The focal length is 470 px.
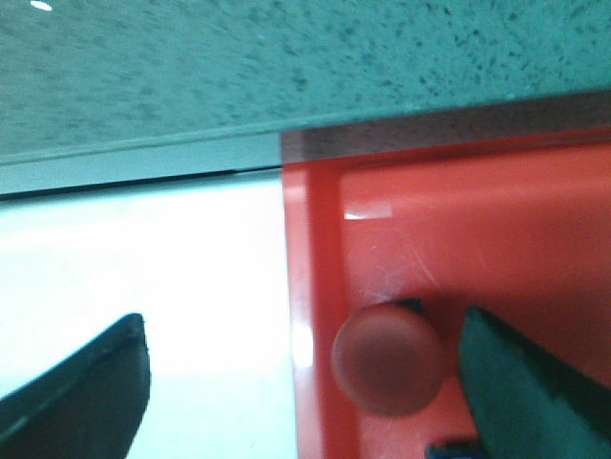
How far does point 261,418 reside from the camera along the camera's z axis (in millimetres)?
246

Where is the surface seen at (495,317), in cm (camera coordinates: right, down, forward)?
(4.3, 2.2, 10.5)

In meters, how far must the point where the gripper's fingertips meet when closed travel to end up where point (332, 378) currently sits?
0.11

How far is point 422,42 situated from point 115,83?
0.369 ft

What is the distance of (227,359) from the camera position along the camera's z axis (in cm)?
25.4

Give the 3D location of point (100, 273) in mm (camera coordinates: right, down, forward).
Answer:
(-118, 32, 278)

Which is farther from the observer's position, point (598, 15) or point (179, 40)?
point (179, 40)

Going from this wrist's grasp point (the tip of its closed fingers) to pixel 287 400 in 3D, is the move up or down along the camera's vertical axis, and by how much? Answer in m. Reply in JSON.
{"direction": "down", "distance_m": 0.062}

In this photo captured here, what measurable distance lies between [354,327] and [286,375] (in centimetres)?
9.5

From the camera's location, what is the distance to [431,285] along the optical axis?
0.771 ft

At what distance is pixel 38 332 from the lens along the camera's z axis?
282 mm

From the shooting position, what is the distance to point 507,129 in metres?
0.18

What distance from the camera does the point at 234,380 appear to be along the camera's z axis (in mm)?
251

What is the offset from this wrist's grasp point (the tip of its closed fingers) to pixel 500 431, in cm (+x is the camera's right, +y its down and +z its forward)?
(3.7, 1.1, -2.0)

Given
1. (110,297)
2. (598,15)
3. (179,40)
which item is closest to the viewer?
(598,15)

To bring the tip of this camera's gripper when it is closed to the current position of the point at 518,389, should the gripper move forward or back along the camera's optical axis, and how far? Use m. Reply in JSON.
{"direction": "back", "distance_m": 0.028}

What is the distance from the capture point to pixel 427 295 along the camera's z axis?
9.23 inches

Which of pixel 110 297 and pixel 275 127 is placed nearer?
pixel 275 127

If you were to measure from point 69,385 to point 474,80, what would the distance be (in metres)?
0.14

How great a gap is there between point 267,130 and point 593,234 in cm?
16.5

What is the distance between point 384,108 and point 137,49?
0.10 m

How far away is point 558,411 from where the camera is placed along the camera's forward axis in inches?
2.97

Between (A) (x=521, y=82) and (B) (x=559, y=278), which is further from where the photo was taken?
(B) (x=559, y=278)

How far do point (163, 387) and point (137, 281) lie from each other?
0.199ft

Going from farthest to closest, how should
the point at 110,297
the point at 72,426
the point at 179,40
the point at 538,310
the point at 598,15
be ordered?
1. the point at 110,297
2. the point at 538,310
3. the point at 179,40
4. the point at 598,15
5. the point at 72,426

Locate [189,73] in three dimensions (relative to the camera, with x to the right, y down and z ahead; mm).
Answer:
(-41, -53, 172)

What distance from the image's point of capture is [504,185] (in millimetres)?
233
